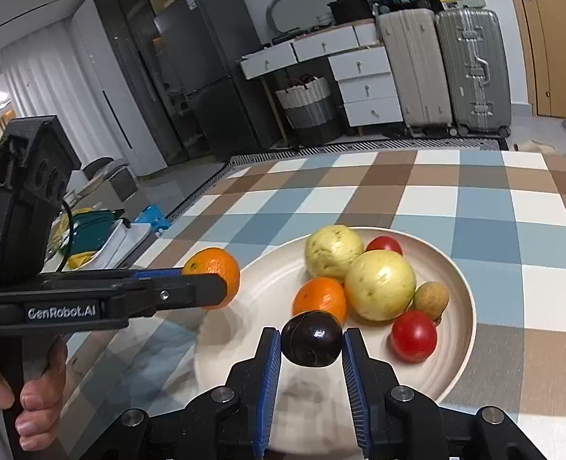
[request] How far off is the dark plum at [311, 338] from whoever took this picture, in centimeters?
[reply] around 11.5 centimeters
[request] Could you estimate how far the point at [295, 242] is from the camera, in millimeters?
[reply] around 290 millimeters
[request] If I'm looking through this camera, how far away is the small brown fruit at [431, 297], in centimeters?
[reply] around 18.0 centimeters
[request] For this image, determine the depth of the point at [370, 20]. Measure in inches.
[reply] around 54.5 inches
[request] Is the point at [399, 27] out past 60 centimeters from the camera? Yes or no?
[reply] yes
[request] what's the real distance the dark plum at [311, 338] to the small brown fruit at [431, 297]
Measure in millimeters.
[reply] around 109 millimeters
